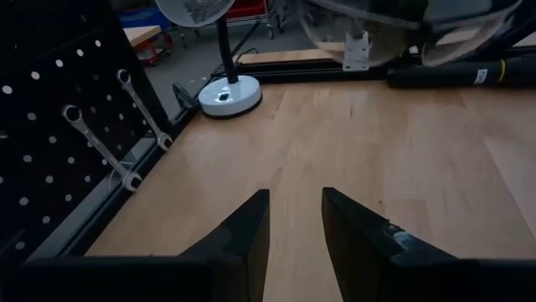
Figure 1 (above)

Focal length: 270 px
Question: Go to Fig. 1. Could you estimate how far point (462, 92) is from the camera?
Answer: 455 millimetres

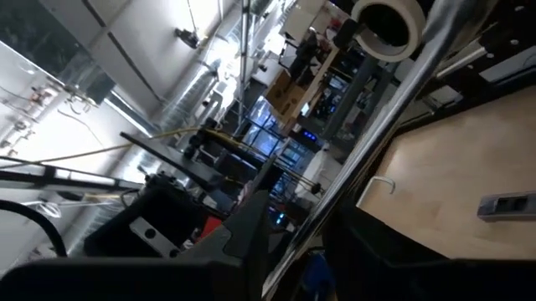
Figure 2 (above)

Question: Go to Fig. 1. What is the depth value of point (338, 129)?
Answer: 432 millimetres

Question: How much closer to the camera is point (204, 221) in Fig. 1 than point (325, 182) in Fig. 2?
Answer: 1886 millimetres

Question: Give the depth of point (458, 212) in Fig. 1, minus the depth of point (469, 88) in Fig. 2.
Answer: -127 millimetres

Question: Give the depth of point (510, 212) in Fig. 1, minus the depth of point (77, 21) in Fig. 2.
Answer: -2070 millimetres

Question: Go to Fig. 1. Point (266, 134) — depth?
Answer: 457 millimetres

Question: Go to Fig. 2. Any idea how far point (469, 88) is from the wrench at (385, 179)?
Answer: 200 millimetres

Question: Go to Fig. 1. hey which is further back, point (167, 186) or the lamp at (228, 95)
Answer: the lamp at (228, 95)

